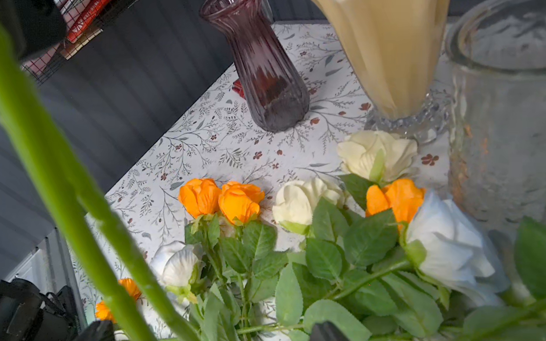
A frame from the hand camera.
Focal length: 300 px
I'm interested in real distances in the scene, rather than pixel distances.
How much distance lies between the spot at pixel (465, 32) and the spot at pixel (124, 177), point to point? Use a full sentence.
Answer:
The distance of the spot at pixel (465, 32) from the spot at pixel (124, 177) is about 621 millimetres.
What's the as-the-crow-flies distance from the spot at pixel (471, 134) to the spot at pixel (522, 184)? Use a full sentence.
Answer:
The distance of the spot at pixel (471, 134) from the spot at pixel (522, 184) is about 44 millimetres.
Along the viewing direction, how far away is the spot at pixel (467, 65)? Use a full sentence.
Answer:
The spot at pixel (467, 65) lies at roughly 191 millimetres from the camera.
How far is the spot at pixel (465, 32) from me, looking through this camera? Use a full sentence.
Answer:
The estimated depth of the spot at pixel (465, 32) from the camera is 212 millimetres.
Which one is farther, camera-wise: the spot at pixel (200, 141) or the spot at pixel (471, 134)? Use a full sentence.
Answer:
From the camera's viewpoint, the farther of the spot at pixel (200, 141) and the spot at pixel (471, 134) is the spot at pixel (200, 141).
